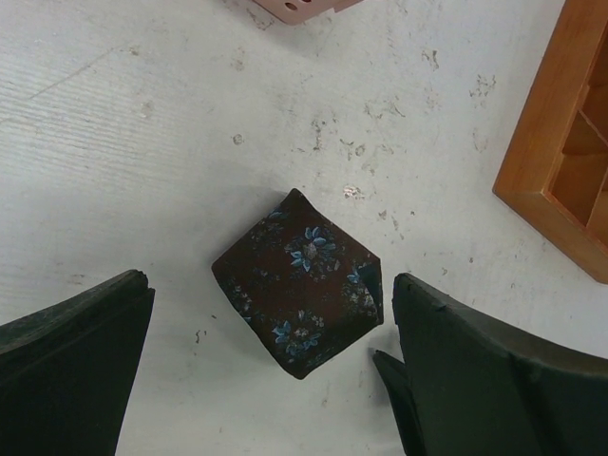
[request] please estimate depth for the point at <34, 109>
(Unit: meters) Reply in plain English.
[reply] Along the camera's viewing axis, the point at <34, 109> is 0.205 meters out.
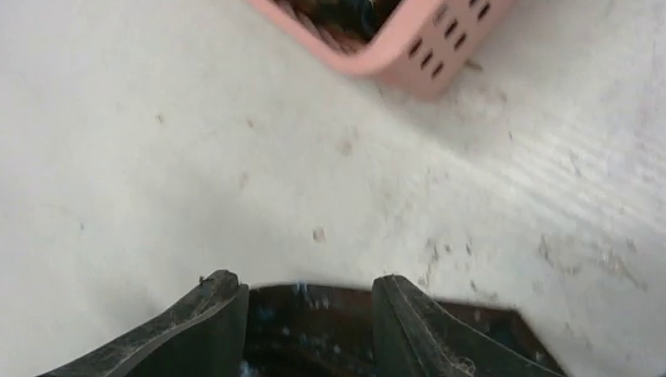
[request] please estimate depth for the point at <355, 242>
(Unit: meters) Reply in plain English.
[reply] Along the camera's viewing axis, the point at <355, 242> is 0.270 meters out.
